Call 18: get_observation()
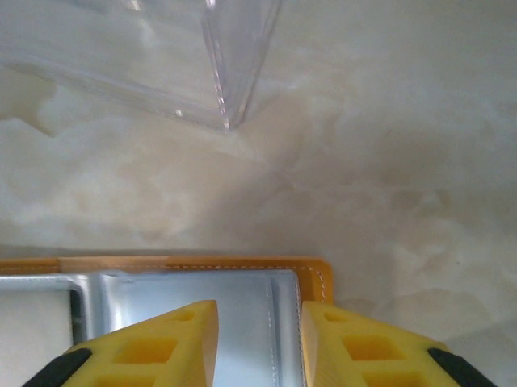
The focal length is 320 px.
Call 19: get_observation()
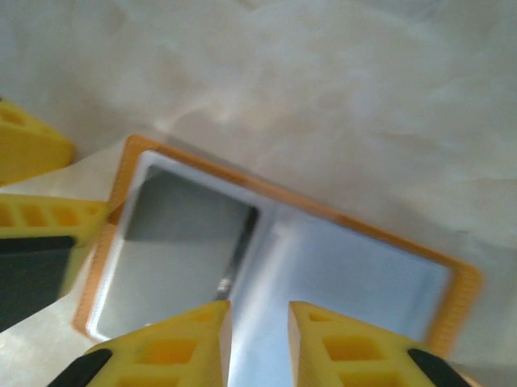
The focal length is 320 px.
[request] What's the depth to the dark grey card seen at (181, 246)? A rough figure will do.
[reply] 143 millimeters
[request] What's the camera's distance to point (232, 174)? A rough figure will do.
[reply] 145 millimeters
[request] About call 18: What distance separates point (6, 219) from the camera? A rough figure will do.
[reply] 126 millimeters
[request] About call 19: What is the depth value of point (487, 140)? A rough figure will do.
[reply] 123 millimeters
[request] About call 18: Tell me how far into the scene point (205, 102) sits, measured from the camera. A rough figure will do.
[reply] 113 millimeters
